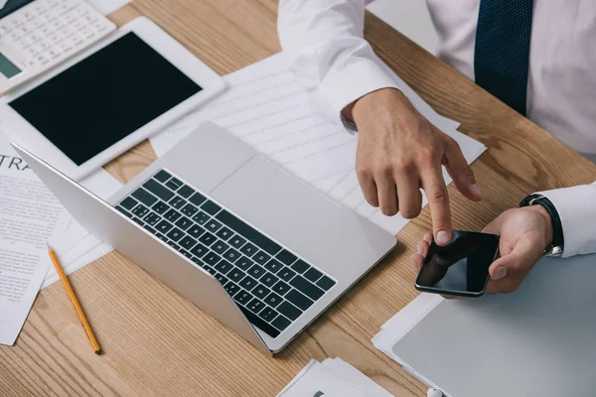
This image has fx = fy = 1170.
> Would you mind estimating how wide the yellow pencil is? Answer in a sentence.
Edge to edge, the yellow pencil spans 0.2 inches.
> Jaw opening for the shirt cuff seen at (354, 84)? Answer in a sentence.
To grasp the shirt cuff seen at (354, 84), the gripper must open about 2.6 inches.
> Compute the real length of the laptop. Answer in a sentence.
Tip to tip, the laptop measures about 13.9 inches.
